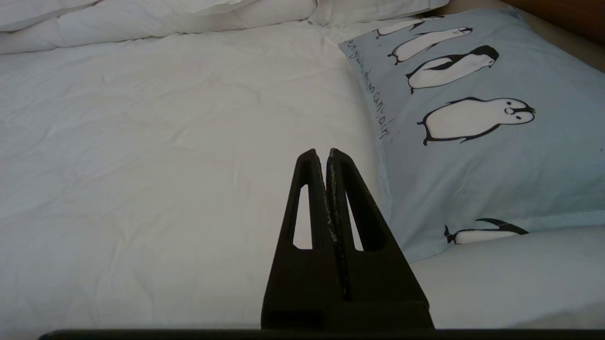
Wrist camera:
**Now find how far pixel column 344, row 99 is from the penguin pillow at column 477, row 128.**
355 millimetres

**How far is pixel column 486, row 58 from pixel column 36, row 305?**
666 millimetres

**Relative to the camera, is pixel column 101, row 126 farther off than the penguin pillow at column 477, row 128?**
Yes

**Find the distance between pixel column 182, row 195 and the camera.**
484 millimetres

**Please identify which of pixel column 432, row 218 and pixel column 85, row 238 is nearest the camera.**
Pixel column 432, row 218

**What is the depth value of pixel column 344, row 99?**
664 millimetres

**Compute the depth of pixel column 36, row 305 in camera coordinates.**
374 millimetres

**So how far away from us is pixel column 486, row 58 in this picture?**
409 millimetres

